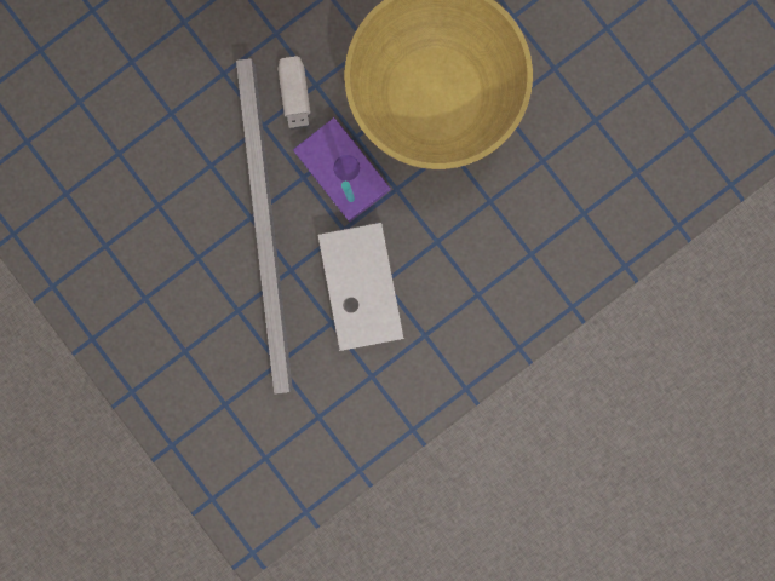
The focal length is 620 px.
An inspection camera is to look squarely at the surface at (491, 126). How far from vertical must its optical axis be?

~48 degrees

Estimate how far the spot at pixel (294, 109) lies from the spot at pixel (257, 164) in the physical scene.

~5 cm

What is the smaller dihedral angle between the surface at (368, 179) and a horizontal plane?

~0 degrees

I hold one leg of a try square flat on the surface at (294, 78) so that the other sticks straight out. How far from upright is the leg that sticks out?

~2 degrees

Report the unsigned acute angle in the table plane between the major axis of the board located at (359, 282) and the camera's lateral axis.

~79 degrees

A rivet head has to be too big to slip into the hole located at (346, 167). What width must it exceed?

~2 cm

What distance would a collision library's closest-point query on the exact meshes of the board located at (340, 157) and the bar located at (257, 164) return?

~2 cm

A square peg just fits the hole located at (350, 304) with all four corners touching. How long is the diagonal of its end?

~1 cm

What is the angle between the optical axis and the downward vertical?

~2 degrees

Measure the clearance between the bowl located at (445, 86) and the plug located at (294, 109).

~4 cm

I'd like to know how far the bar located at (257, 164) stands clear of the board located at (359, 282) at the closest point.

~3 cm

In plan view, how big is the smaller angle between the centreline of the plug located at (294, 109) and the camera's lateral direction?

~82 degrees

